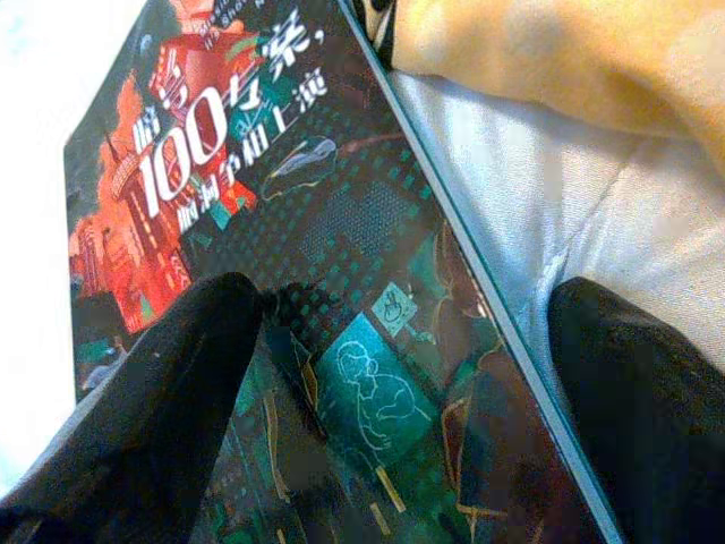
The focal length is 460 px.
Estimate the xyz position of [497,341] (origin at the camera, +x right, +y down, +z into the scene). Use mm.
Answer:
(24, 13, 79)

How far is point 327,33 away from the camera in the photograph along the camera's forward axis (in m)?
0.11

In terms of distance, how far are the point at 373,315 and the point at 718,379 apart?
5.6 centimetres

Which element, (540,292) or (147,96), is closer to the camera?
(540,292)

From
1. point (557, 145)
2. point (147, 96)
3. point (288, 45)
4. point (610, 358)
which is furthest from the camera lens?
point (147, 96)

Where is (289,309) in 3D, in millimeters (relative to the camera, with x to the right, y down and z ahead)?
(-16, 9, 105)

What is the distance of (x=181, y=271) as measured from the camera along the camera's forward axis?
13.1 centimetres

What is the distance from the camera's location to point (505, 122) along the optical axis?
0.10m

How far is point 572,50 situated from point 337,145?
0.171 ft

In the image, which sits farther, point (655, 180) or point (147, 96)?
point (147, 96)

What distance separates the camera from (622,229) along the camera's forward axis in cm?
9.1

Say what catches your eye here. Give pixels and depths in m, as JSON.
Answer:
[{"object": "book", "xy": [305, 294], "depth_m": 0.103}]

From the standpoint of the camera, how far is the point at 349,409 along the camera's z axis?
0.09 m

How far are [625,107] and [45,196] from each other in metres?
0.24

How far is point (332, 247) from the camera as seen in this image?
0.329 feet

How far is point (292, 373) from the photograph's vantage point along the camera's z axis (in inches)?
4.06

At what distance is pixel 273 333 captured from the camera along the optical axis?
10.7 centimetres
